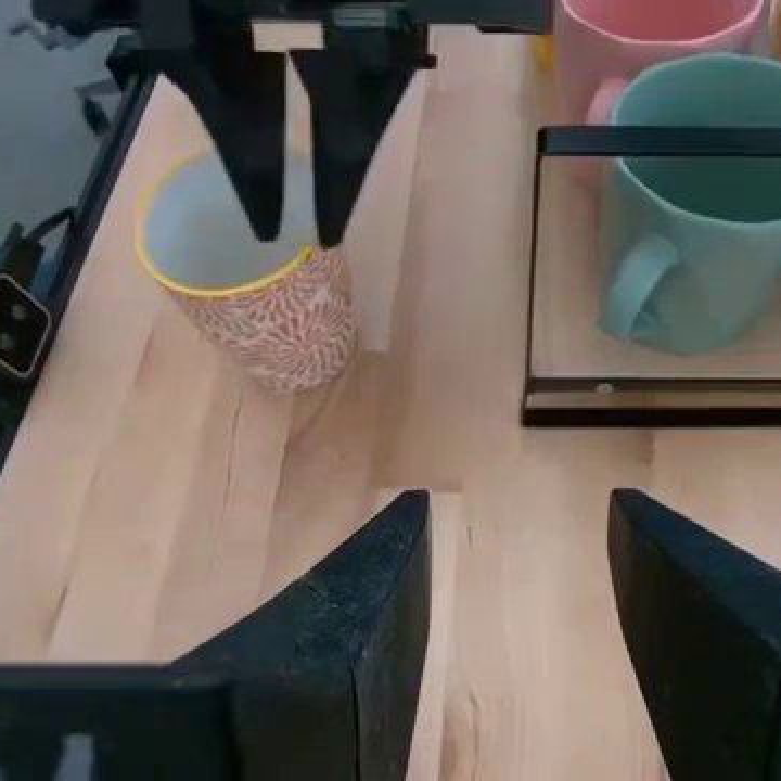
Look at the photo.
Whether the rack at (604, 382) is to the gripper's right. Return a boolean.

True

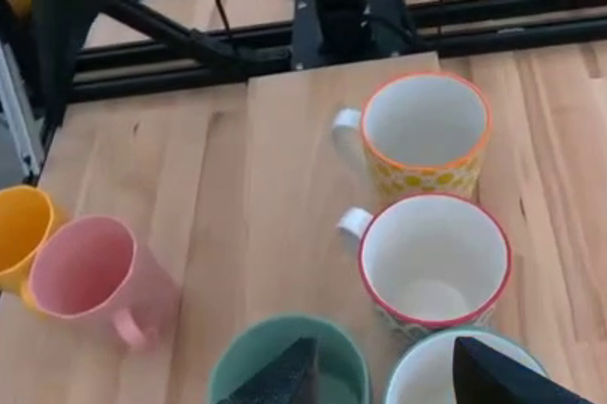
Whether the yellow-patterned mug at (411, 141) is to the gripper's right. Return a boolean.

True

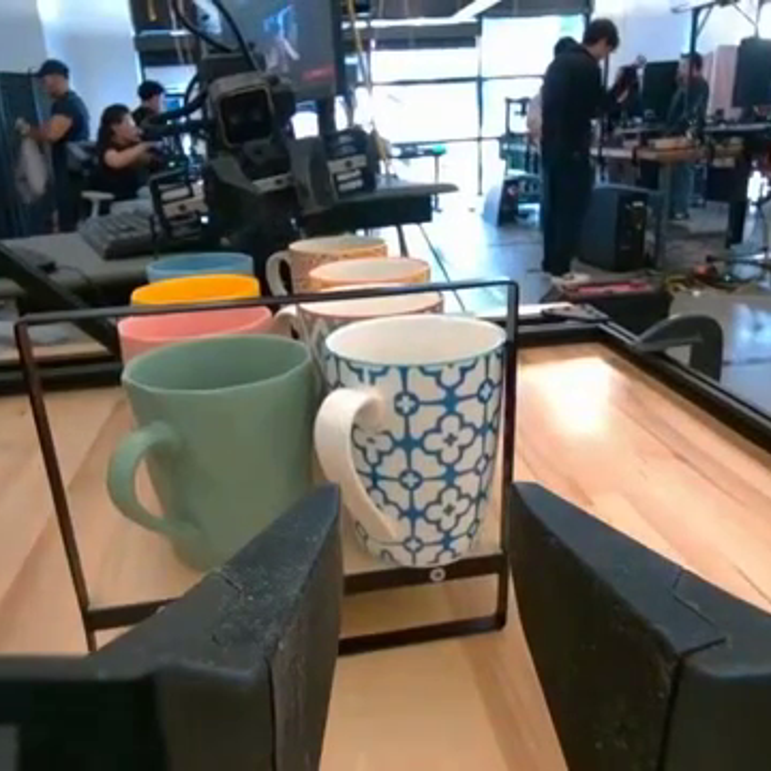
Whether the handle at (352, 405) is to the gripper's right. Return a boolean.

False

